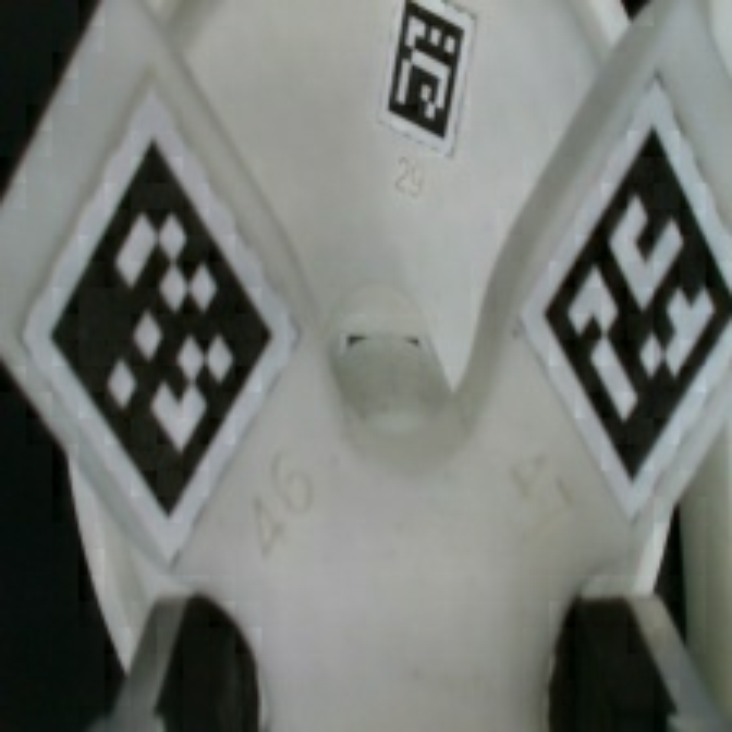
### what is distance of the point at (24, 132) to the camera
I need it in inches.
It's 6.8 inches away.

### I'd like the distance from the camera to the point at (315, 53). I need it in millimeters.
The camera is 169 millimeters from the point at (315, 53).

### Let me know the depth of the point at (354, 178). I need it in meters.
Roughly 0.175 meters from the viewpoint.

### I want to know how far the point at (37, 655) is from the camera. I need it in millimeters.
Its depth is about 196 millimeters.

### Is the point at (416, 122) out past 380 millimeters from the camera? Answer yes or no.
no

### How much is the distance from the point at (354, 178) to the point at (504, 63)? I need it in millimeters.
54 millimeters or so.

